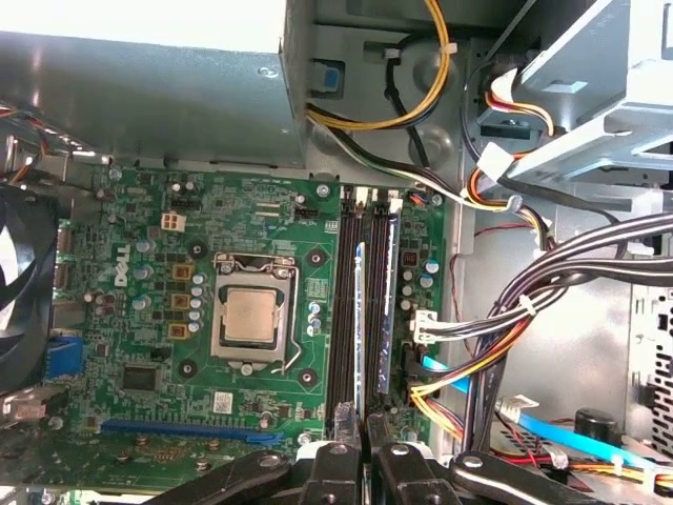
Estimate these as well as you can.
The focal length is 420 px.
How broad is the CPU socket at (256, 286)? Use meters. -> 0.050
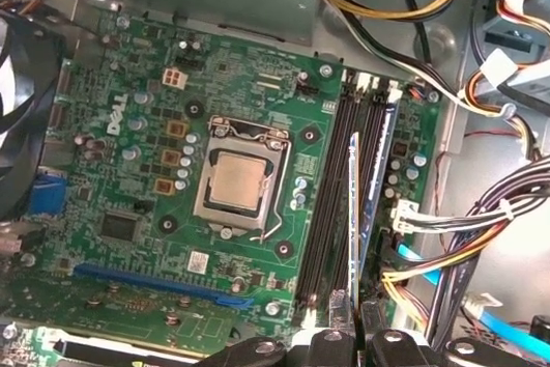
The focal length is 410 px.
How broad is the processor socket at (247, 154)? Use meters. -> 0.050
